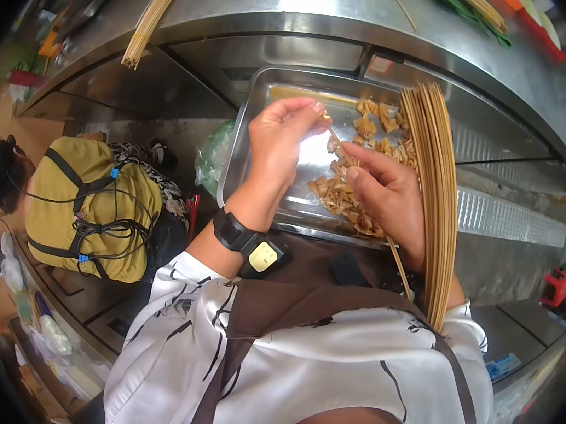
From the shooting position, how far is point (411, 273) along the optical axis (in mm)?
233

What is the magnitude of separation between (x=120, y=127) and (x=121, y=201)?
1016 mm

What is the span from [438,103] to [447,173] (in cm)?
7.6

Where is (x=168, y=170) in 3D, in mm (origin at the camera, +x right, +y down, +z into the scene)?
(-571, -200, 960)

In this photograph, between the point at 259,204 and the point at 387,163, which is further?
the point at 259,204

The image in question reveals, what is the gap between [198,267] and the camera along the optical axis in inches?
10.24

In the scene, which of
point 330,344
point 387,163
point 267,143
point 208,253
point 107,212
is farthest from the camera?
point 107,212

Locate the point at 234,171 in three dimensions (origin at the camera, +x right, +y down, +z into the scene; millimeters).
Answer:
(-80, -66, 346)

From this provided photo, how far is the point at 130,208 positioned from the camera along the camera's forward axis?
0.477 m

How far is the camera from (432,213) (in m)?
0.183

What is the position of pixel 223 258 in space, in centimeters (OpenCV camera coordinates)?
(-7.4, 5.8, 26.0)

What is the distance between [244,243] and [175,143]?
100.4 centimetres

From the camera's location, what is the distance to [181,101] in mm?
974

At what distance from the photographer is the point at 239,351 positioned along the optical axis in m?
0.147

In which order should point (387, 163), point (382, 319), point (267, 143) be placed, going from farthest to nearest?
point (267, 143) > point (387, 163) > point (382, 319)

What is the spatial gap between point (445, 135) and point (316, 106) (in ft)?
0.492

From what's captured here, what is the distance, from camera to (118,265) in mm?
483

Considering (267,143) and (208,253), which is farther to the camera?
(208,253)

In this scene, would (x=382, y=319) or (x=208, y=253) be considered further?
(x=208, y=253)

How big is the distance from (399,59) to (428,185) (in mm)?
207

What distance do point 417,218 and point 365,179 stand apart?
0.070 meters

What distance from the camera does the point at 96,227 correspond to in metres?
0.354

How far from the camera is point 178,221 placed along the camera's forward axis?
0.627 metres
